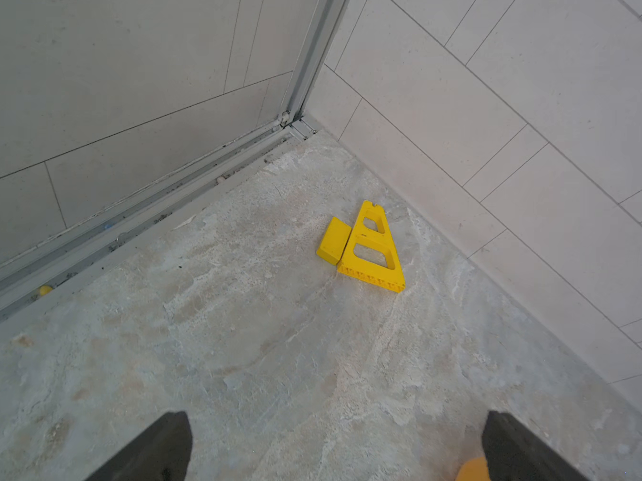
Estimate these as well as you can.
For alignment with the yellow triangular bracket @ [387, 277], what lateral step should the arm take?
6.3 cm right.
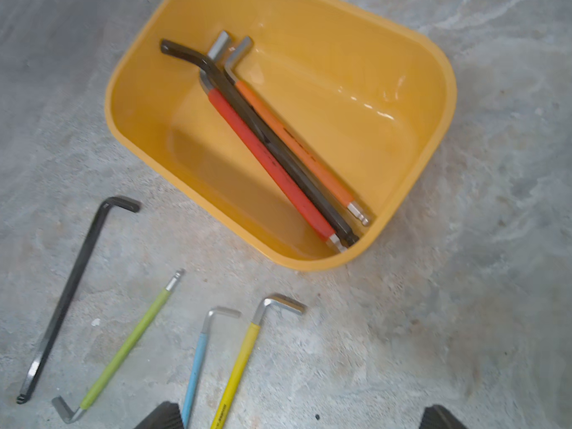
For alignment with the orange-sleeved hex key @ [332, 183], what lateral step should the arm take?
2.3 cm right.
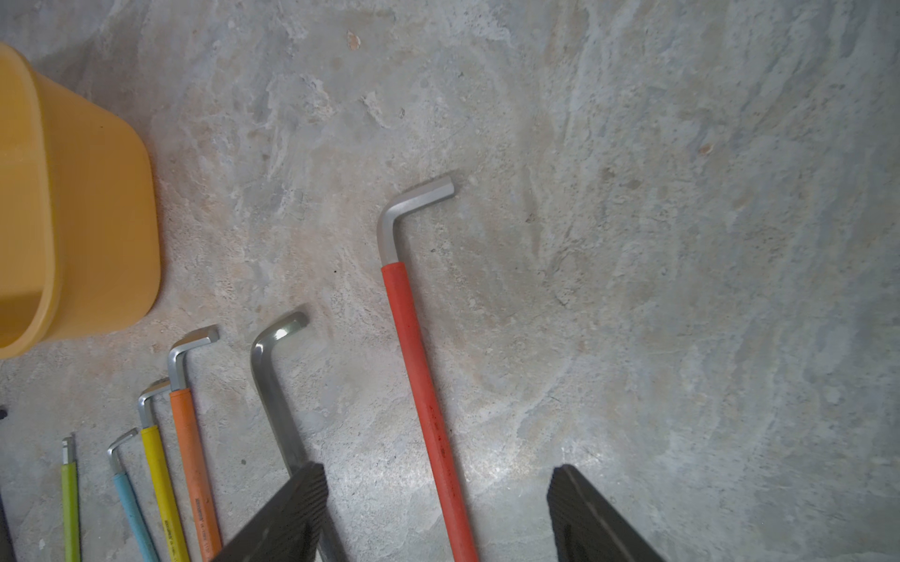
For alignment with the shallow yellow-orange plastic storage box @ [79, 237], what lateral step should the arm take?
19.5 cm left.
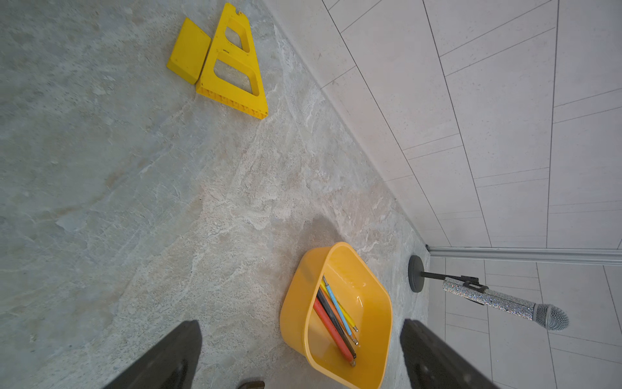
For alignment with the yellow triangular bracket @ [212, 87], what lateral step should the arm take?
10.5 cm left.
